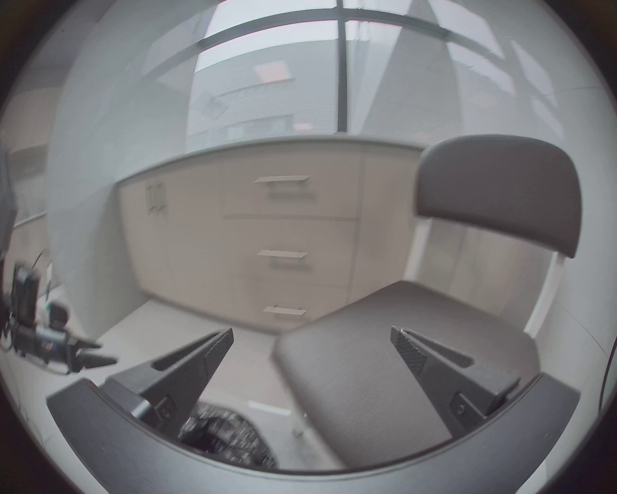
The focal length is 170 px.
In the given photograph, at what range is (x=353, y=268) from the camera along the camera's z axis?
1.721 feet

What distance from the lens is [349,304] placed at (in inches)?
11.45

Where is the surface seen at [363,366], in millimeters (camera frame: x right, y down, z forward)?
(63, 137, 162)

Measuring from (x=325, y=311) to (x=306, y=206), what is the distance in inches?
15.10

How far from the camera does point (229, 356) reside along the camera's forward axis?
596 mm

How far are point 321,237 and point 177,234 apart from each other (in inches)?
23.55

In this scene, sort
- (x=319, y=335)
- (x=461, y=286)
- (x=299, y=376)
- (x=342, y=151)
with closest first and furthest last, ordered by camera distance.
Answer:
(x=299, y=376), (x=319, y=335), (x=342, y=151), (x=461, y=286)

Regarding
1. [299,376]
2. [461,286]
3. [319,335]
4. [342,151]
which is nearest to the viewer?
[299,376]

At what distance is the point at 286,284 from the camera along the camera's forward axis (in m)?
0.580

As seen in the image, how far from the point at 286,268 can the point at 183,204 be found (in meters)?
0.481

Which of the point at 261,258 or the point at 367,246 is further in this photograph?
the point at 261,258

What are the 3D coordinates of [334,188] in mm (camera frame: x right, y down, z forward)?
(72, -167, 455)

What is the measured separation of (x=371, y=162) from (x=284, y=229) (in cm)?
32.2

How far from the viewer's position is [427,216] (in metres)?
0.341

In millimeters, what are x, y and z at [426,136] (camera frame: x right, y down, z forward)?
(659, -623, 703)

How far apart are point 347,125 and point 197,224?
0.854 m

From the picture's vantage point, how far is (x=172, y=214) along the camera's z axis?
0.561 m

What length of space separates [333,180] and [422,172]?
233 mm

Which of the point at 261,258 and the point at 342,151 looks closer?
the point at 342,151

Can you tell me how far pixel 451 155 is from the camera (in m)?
0.264

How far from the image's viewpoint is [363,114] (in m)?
0.737

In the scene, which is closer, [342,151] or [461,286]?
[342,151]

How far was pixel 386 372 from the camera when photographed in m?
0.151
